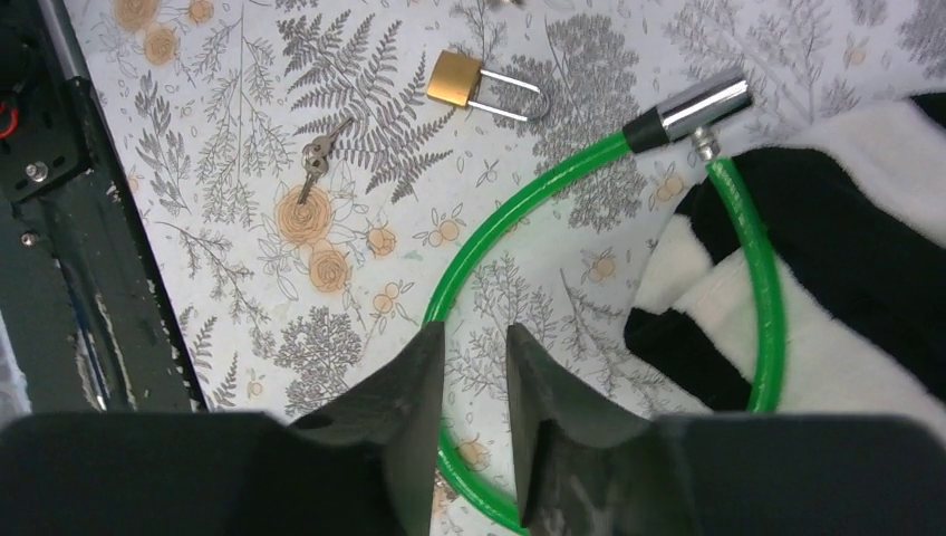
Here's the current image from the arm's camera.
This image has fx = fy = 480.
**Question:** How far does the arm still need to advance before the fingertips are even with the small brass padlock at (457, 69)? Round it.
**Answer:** Estimated 20 cm.

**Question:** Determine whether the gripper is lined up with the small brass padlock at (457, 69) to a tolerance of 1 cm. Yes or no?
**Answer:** No.

